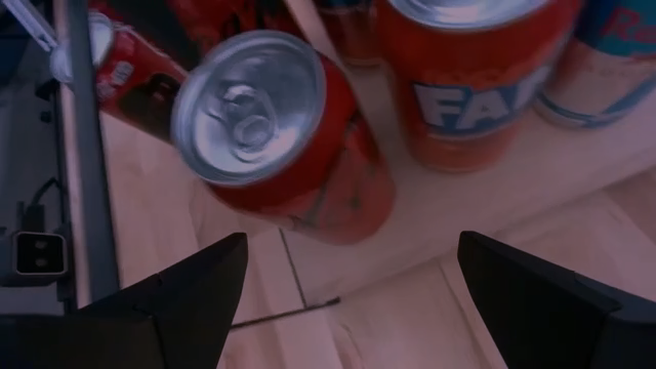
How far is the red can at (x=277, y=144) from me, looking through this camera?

In camera coordinates, the red can at (x=277, y=144) has a depth of 0.096 m.

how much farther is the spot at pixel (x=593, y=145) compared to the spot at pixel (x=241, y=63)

Taking the spot at pixel (x=241, y=63) as the reference, the spot at pixel (x=593, y=145) is farther away by 0.074 m.

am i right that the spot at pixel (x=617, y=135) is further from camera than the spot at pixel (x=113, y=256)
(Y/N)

Y

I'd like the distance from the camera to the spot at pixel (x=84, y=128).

Measured from the camera, the spot at pixel (x=84, y=128) is 0.110 m away.

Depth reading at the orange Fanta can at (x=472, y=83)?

The distance from the camera to the orange Fanta can at (x=472, y=83) is 0.105 m.

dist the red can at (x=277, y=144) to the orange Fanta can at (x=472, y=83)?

The red can at (x=277, y=144) and the orange Fanta can at (x=472, y=83) are 0.064 m apart.

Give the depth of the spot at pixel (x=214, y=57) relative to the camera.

The distance between the camera and the spot at pixel (x=214, y=57) comes out to 0.109 m.

